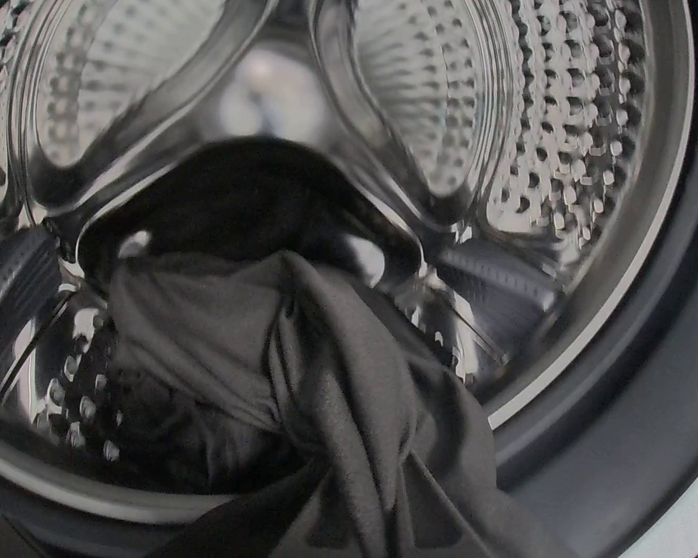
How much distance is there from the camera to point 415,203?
291mm

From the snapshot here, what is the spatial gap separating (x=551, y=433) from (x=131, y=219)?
30.6 centimetres

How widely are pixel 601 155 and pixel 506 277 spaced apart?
141mm

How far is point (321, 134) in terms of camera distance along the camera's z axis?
210mm

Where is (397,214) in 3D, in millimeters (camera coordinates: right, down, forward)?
(51, -69, 286)

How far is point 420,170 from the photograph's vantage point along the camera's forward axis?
0.282 m

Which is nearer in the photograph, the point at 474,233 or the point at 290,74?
the point at 290,74

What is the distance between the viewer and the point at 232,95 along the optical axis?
0.565 feet

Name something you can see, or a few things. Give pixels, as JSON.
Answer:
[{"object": "drum", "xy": [520, 61]}, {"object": "dark garment", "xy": [332, 394]}]

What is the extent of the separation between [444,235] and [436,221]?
2.1 cm

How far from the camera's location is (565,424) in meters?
0.077

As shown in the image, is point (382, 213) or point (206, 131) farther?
point (382, 213)

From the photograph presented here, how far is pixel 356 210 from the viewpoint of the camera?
26.6cm

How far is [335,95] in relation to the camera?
7.69 inches

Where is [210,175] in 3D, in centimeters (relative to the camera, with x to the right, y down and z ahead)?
(-11.2, -8.4, 20.2)

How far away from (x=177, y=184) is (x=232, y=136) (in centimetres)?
5.9

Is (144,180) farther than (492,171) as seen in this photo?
No

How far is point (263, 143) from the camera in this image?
0.199m
